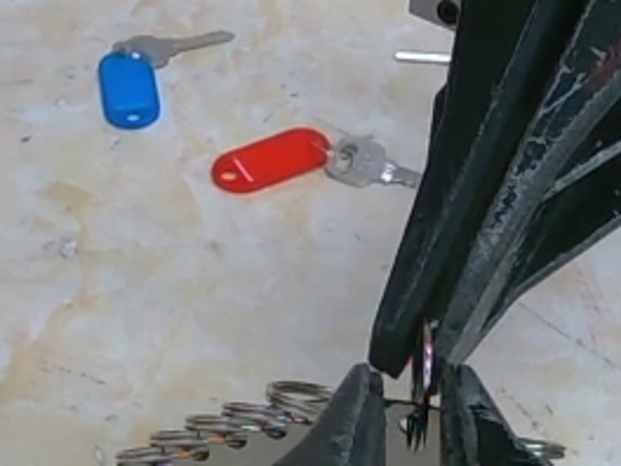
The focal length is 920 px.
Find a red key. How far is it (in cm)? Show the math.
Pixel: (288, 154)
Edges: (214, 182), (329, 139)
Span in pixels = √((329 - 214)² + (182 - 139)²) = 123 px
True span ≈ 4.9 cm
Distance from the camera = focal length · true span / span in pixels = 920 · 4.9 / 123 = 36.7 cm
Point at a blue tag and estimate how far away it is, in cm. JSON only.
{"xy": [125, 76], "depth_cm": 37.7}
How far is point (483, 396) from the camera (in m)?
0.135
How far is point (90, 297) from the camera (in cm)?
30.3
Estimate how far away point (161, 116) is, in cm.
37.2
